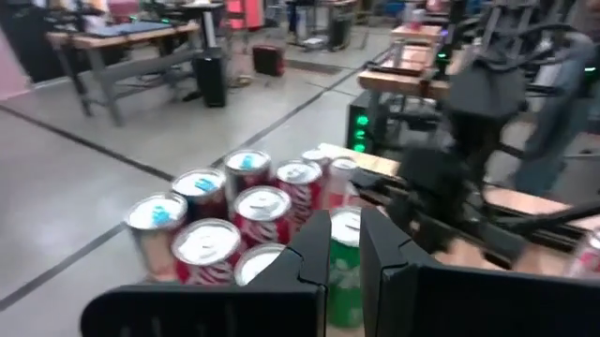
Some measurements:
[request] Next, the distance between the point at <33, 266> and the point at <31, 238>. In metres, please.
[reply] 0.26m.
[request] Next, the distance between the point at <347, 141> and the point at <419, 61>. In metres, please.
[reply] 0.81m.
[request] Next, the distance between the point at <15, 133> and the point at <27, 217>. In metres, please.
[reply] 1.59m.
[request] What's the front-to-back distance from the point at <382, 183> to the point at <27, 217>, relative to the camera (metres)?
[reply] 1.59m.
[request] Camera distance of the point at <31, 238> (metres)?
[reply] 1.79m.
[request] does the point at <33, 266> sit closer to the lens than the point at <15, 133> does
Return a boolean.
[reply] True
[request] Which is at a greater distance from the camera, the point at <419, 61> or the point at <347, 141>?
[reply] The point at <347, 141>.
